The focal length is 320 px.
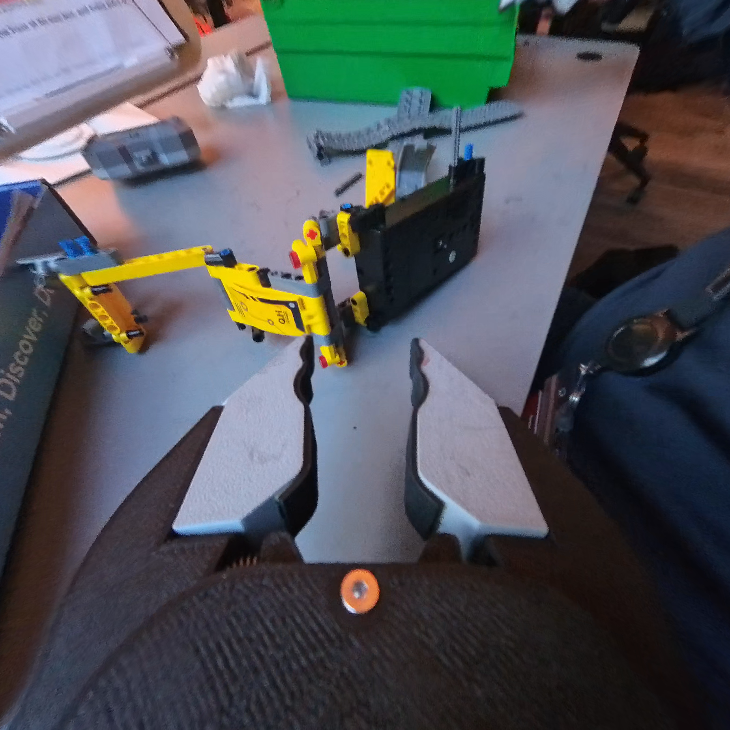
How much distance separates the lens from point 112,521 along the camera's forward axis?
6.2 centimetres

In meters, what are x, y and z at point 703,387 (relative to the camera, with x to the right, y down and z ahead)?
(0.160, 0.011, 0.152)

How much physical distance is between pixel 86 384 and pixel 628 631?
273 mm

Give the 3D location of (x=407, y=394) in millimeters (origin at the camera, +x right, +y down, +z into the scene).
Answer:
(25, 18, 193)

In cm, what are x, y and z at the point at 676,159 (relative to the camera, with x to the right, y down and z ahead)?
(150.1, -99.4, 156.1)

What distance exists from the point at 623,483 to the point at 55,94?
20.27 inches

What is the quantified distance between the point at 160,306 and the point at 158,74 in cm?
28.4

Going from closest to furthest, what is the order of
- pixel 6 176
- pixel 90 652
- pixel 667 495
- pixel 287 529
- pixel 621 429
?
pixel 90 652 < pixel 287 529 < pixel 667 495 < pixel 621 429 < pixel 6 176

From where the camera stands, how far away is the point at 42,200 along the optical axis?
0.737 feet

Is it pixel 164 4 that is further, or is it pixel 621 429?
pixel 164 4

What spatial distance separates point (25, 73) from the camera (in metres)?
0.265

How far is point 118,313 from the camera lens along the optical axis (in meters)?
0.195

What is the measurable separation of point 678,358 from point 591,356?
0.136 feet

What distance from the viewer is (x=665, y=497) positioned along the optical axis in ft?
0.503

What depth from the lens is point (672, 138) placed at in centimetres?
166.3

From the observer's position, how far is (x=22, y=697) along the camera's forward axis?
125 millimetres

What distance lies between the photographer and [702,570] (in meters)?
0.139

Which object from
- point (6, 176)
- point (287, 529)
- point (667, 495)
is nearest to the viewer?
point (287, 529)

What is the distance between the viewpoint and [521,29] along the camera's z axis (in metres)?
0.569

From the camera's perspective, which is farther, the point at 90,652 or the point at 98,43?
the point at 98,43

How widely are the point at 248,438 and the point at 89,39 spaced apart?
0.446 meters

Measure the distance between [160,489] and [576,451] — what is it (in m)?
0.214

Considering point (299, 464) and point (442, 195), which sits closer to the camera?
point (299, 464)
